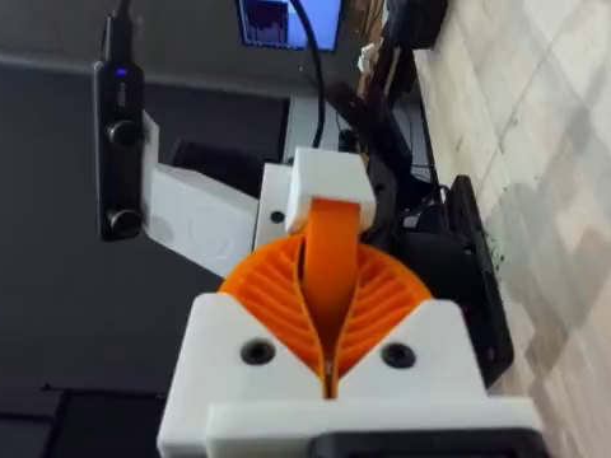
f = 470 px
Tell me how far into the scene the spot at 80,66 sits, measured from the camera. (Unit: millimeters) Somewhere near 3350 mm.
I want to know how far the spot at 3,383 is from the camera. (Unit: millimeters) It's 2104 mm away.
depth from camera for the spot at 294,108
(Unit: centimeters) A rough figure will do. The depth is 349 cm.
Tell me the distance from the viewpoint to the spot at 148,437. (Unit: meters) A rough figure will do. The depth is 1.68 m.
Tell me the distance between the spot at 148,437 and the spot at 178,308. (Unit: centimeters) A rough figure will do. roughly 76 cm
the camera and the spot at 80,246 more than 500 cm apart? no
